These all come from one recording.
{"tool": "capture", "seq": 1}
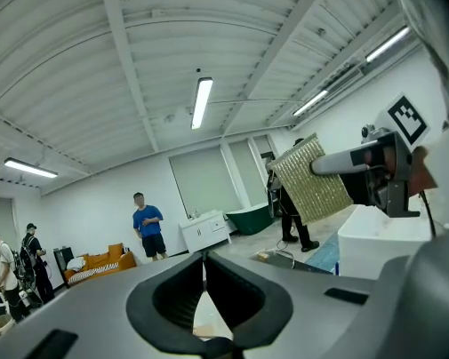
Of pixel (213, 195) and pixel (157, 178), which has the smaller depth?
pixel (157, 178)
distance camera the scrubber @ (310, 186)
0.20 m
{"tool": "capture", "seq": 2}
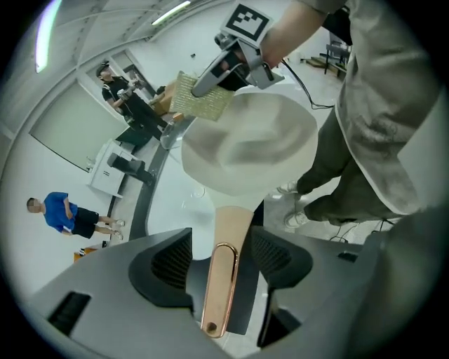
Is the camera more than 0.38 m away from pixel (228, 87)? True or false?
false
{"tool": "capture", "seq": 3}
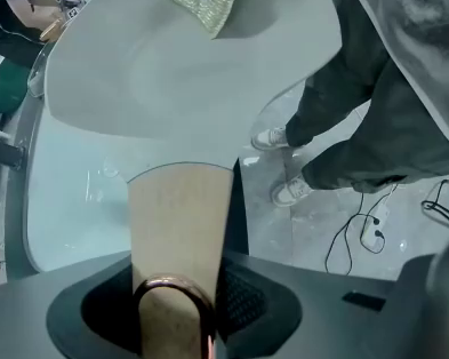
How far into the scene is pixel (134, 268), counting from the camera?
0.07 m
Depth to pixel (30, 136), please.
0.20 m
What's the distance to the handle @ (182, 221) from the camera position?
0.08 m
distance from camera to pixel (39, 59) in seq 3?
0.22 m
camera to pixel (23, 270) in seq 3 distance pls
0.16 m
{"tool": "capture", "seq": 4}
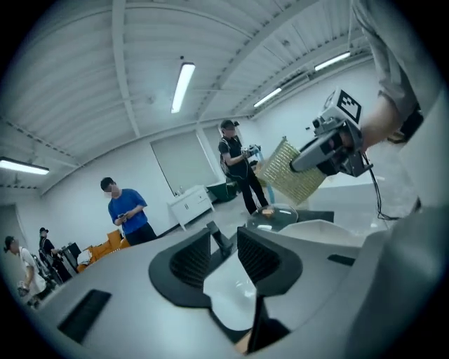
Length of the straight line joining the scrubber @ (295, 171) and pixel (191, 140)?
3.65 m
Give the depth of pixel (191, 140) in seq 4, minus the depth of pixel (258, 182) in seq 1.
-0.83 m
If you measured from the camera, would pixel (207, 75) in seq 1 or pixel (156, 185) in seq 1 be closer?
pixel (207, 75) in seq 1
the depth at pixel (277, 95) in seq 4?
3.25 m
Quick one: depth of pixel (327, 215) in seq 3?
1.02 m
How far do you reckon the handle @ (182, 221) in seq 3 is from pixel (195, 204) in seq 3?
0.01 m
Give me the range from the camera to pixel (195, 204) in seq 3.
0.08 m
